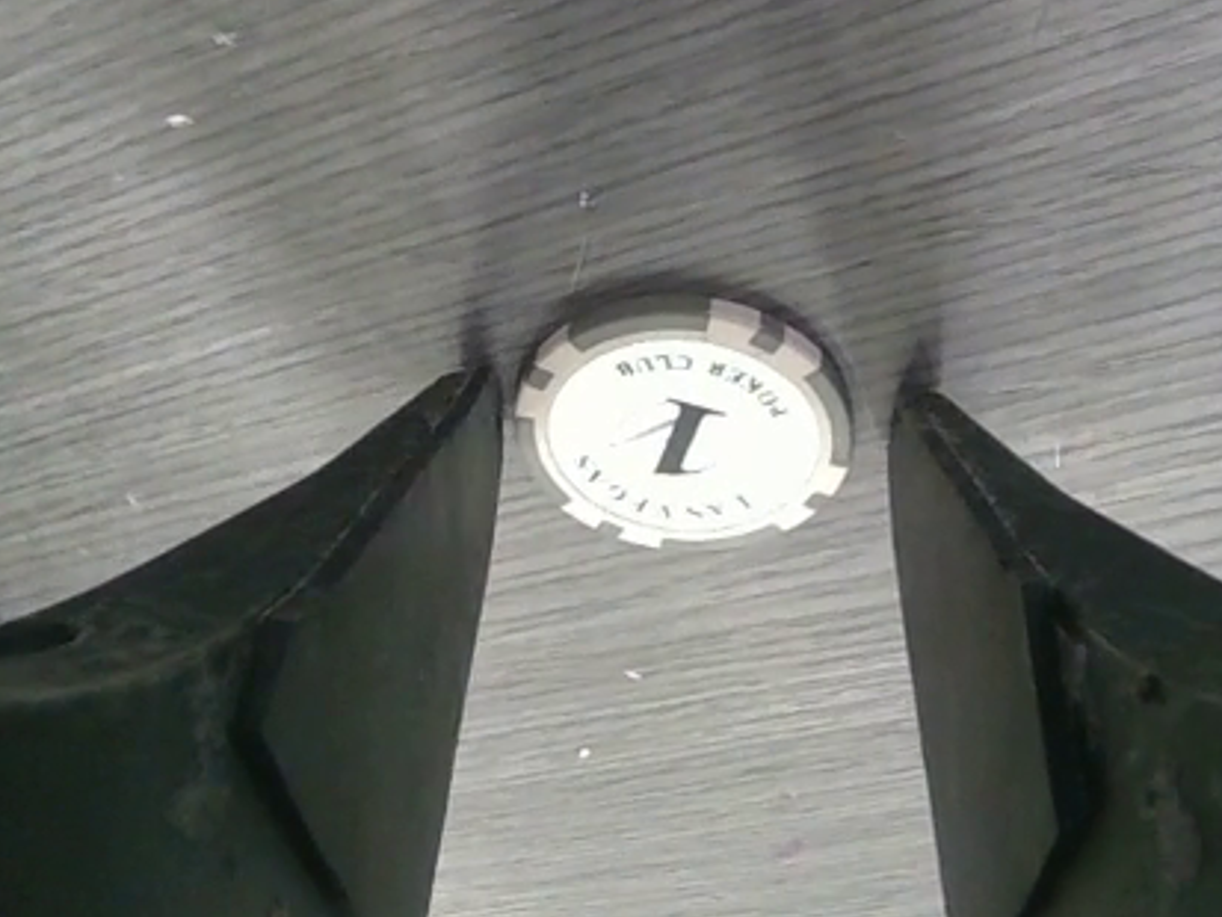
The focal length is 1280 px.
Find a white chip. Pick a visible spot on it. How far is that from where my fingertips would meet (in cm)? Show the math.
Where the fingertips would meet: pixel (685, 415), depth: about 14.9 cm
White chip: pixel (682, 412), depth: about 14.8 cm
Forward = object depth - fingertip depth = 14.8 - 14.9 = -0.1 cm
Right of the fingertips: about 0.0 cm
Down from the fingertips: about 0.0 cm
Total distance = sqrt(forward^2 + right^2 + down^2) = sqrt((-0.1)^2 + 0.0^2 + 0.0^2) = 0.1 cm
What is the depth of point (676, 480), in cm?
15.5
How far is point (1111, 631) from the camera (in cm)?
7.7
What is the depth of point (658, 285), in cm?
14.0
